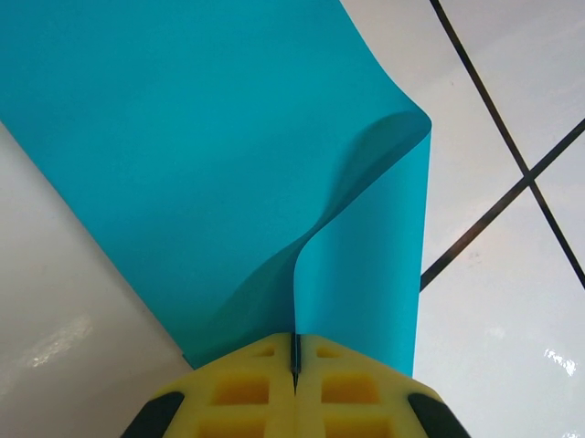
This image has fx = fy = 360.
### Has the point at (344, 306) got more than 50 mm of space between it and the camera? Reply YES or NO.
YES.

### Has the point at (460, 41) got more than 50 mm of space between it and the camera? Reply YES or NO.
YES.

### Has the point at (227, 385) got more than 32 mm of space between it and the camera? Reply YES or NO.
YES.

